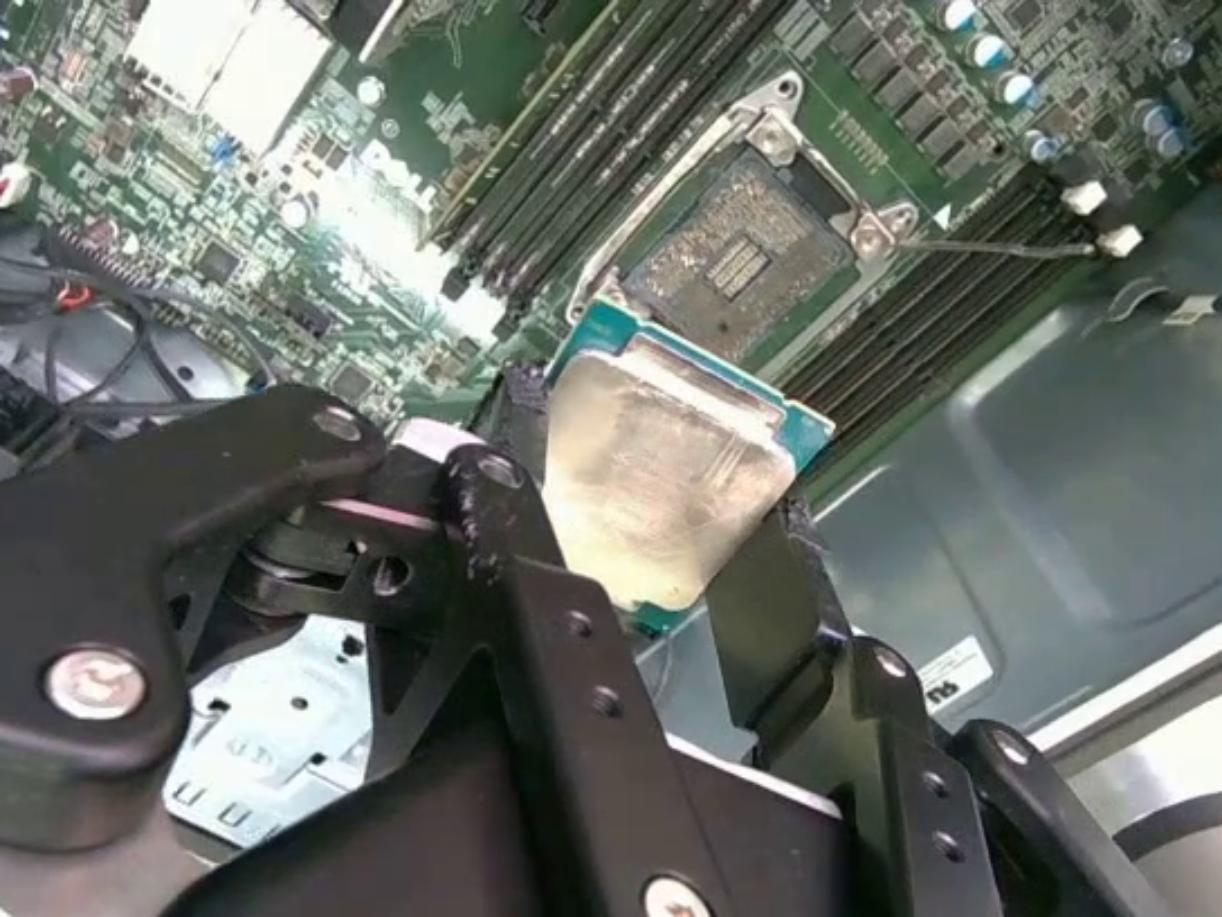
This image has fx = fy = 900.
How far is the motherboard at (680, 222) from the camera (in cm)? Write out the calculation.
Actual size ≈ 36.1 cm
Edge pixels: (43, 222), (1157, 222)
Apparent size = 1157 − 43 = 1114 px
Depth = focal length × actual size ÷ apparent size = 900 × 36.1 ÷ 1114 = 29.2 cm
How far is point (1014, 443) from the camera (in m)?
0.286
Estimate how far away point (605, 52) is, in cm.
25.6
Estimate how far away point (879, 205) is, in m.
0.282
